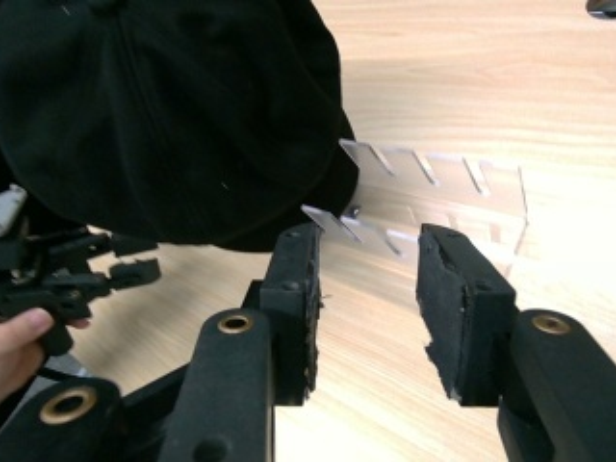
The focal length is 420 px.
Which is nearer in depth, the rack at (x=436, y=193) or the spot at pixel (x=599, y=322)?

Should be the spot at pixel (x=599, y=322).

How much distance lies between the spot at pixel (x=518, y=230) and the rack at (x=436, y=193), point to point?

Estimated: 68 mm.

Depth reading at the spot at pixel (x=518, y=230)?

I'd estimate 298 mm.

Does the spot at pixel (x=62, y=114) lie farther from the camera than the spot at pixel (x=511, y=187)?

Nope

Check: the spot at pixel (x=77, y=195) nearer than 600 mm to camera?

Yep

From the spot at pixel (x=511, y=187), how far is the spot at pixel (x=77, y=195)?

Somewhere around 273 mm.

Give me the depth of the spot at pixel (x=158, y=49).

Estimated at 223 mm.

